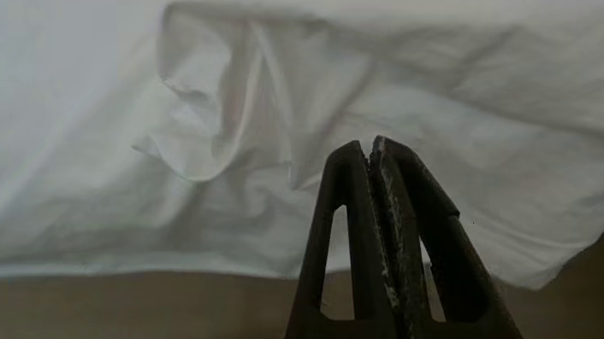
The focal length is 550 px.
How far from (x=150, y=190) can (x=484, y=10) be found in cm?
28.2

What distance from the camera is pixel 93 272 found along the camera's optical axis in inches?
22.74

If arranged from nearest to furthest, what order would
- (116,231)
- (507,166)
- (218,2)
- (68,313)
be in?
1. (218,2)
2. (507,166)
3. (116,231)
4. (68,313)

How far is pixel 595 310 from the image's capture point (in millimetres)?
830

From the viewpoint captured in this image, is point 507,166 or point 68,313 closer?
point 507,166

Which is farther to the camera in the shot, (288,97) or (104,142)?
(104,142)

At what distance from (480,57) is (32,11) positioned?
349 millimetres

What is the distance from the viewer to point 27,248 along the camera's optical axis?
0.499 m

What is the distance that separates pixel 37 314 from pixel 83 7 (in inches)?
30.71

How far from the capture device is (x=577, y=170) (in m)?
0.375

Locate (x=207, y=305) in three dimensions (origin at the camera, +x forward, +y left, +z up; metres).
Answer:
(0.962, 0.162, -0.236)

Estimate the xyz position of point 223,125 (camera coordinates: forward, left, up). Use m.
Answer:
(0.330, 0.045, 0.026)

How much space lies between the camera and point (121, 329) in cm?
99.2

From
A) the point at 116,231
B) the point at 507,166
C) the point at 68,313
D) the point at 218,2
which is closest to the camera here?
the point at 218,2

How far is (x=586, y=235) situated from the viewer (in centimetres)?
41.2

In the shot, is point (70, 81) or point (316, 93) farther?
point (70, 81)

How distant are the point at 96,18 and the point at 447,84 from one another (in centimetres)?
27.4

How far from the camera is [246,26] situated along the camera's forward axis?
31.1cm

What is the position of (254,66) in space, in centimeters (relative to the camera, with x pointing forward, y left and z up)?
(32.5, 2.7, 6.0)

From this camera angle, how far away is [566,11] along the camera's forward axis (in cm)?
28.9

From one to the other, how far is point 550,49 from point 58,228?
0.401 m

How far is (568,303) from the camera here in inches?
33.14

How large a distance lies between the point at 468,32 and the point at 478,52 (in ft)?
0.055
